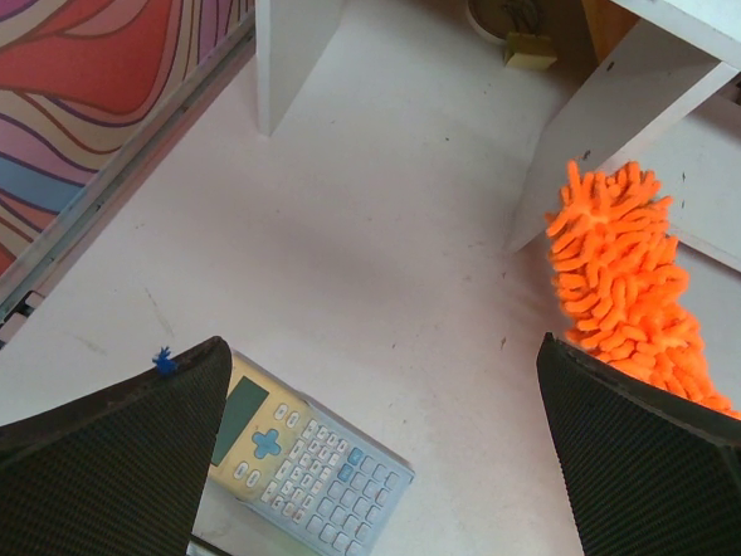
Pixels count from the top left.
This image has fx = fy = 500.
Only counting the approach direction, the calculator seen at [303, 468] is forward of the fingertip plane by 4.1cm.
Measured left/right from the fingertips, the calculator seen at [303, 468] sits 5.7cm to the left.
